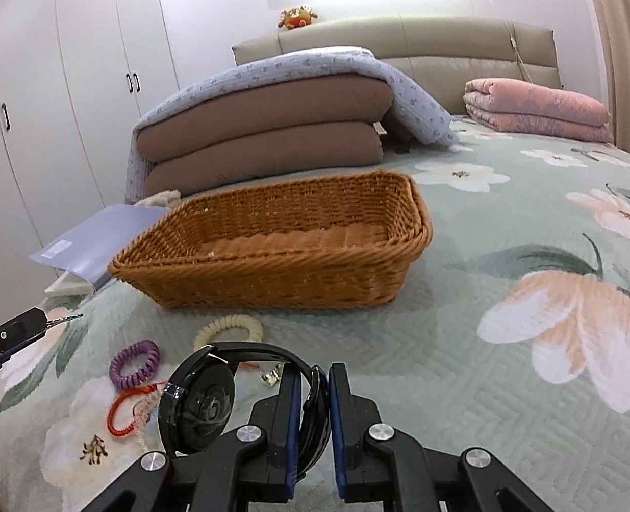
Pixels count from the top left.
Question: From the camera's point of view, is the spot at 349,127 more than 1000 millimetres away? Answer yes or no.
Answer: no

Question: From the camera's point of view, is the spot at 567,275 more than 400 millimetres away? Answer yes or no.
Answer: no

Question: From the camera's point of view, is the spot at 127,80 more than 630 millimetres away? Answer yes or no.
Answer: yes

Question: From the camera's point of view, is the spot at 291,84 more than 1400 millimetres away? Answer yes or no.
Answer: no

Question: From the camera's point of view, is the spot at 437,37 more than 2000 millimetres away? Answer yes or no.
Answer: no

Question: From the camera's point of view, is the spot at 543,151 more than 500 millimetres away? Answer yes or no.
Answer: yes

